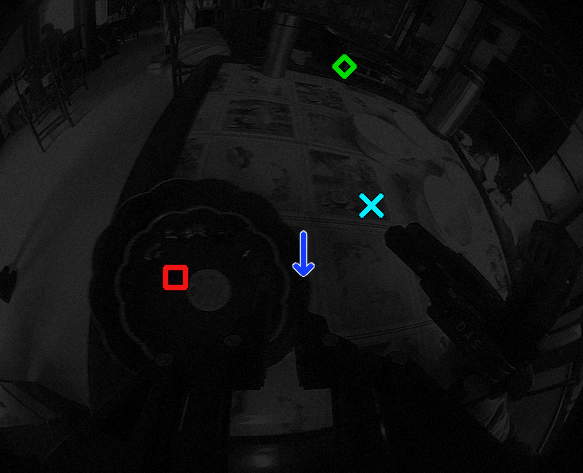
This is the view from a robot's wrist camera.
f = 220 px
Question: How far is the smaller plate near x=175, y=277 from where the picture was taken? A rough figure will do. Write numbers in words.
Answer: Two hundred seven millimetres.

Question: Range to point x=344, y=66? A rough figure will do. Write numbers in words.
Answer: One thousand six hundred fifty-eight millimetres.

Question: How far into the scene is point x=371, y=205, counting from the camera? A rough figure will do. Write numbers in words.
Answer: Three hundred twenty-four millimetres.

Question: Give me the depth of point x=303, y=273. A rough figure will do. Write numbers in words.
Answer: Two hundred eight millimetres.

